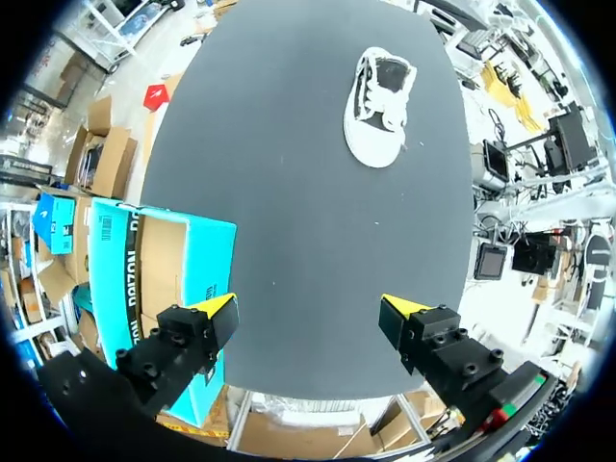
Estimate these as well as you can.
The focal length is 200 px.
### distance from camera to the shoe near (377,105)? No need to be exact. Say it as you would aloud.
Two hundred fifty-one millimetres.

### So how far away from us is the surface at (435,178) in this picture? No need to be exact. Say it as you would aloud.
Three hundred twenty-six millimetres.

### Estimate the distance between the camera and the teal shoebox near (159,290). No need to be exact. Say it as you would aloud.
Three hundred eleven millimetres.

